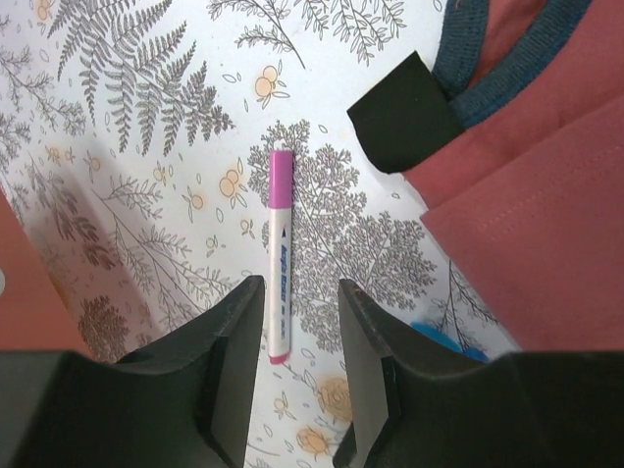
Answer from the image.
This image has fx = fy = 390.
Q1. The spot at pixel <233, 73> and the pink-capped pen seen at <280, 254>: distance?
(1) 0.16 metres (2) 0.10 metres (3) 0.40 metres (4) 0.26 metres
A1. 2

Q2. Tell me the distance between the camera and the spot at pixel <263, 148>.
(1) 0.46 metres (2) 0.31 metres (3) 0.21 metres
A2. 3

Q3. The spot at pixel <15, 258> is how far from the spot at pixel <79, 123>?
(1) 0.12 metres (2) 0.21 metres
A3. 1

